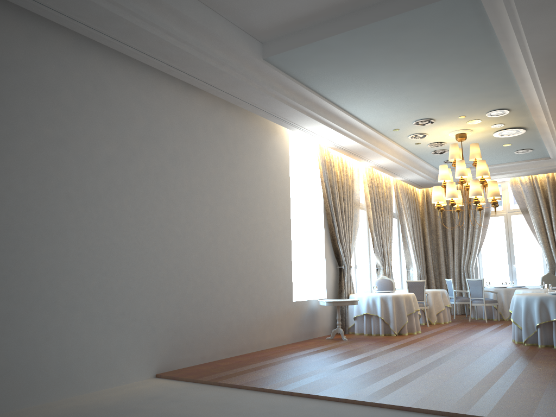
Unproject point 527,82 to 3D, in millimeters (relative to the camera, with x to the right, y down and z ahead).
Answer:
(4047, -2039, 7811)

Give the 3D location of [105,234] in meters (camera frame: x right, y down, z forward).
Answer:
(-2.10, 0.31, 5.85)

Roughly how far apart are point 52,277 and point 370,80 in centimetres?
542

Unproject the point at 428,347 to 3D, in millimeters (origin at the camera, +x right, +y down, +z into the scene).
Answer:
(2537, 2345, 8107)

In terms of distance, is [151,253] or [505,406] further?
[151,253]

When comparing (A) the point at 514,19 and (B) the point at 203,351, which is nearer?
(A) the point at 514,19

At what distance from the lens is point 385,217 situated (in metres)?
13.2

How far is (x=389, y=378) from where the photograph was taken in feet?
18.7

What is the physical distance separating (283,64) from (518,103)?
475 cm

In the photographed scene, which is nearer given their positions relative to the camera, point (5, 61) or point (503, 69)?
point (5, 61)

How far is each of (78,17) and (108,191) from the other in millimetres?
2003

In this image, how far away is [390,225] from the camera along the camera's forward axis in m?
13.4

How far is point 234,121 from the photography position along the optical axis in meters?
8.23

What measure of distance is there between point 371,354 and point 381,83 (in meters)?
4.34

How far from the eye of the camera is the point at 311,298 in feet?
34.6

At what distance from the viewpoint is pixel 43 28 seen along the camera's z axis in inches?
214

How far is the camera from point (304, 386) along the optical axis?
5398mm

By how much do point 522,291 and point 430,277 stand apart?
4347 millimetres

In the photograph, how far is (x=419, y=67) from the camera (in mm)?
7269

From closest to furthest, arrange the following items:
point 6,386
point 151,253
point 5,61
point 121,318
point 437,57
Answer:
point 6,386 → point 5,61 → point 121,318 → point 151,253 → point 437,57

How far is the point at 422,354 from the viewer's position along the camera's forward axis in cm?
739

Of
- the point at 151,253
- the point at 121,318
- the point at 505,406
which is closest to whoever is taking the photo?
the point at 505,406

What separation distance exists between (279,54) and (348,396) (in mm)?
4535
